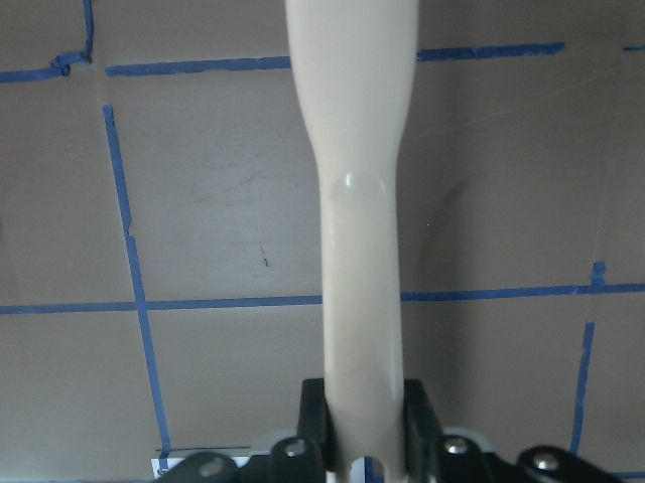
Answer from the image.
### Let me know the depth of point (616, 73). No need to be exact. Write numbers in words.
Four hundred twenty-one millimetres

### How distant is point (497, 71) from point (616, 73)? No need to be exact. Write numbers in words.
One hundred six millimetres

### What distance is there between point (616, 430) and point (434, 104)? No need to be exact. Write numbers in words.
Four hundred thirty-three millimetres

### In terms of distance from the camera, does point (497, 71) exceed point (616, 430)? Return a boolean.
False

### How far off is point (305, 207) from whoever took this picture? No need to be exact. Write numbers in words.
Four hundred sixty-six millimetres

